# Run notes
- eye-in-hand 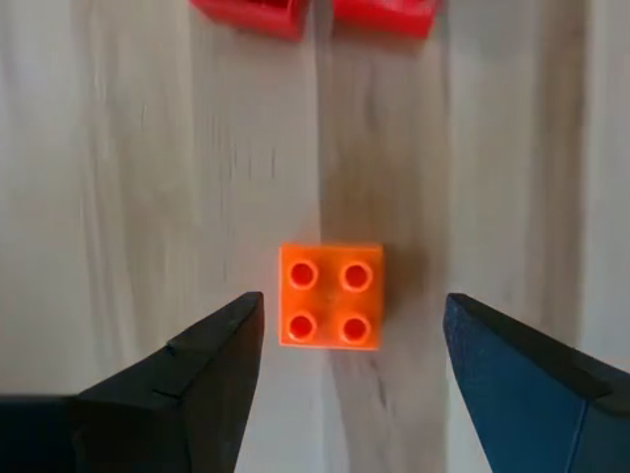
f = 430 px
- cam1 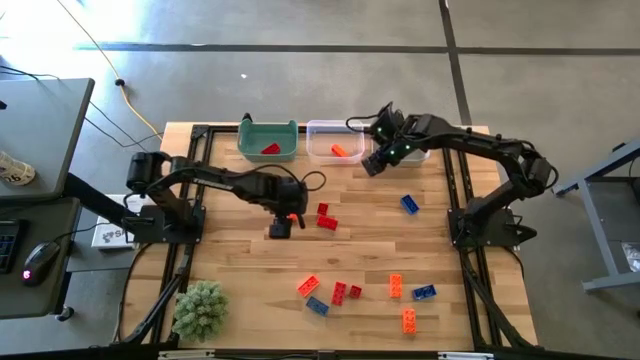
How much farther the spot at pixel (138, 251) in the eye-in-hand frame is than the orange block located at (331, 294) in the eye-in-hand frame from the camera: 2.7cm.
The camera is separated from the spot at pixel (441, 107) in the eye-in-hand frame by 13.9cm.
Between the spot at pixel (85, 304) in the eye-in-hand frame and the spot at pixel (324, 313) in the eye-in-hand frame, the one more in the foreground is the spot at pixel (324, 313) in the eye-in-hand frame.
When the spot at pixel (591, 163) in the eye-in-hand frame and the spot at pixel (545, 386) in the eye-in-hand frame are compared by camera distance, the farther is the spot at pixel (591, 163) in the eye-in-hand frame.
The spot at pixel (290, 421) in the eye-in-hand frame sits 15.4cm from the camera.
